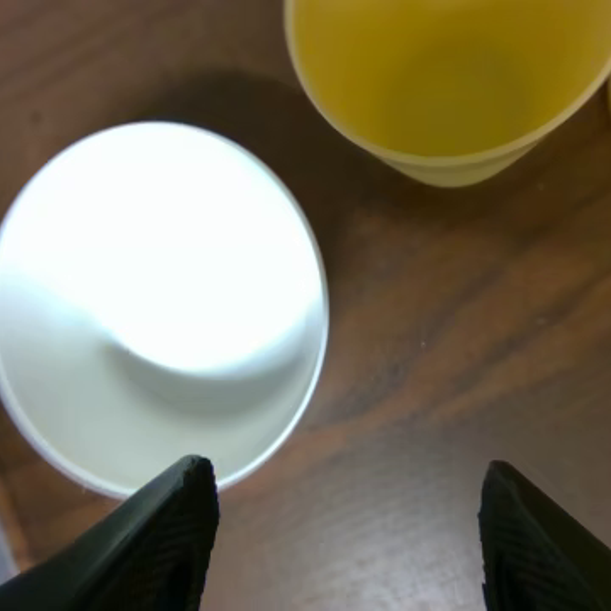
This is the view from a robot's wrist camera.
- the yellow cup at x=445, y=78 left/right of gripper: right
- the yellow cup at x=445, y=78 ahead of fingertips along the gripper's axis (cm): 14
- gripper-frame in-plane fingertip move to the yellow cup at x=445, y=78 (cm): right 4, up 6
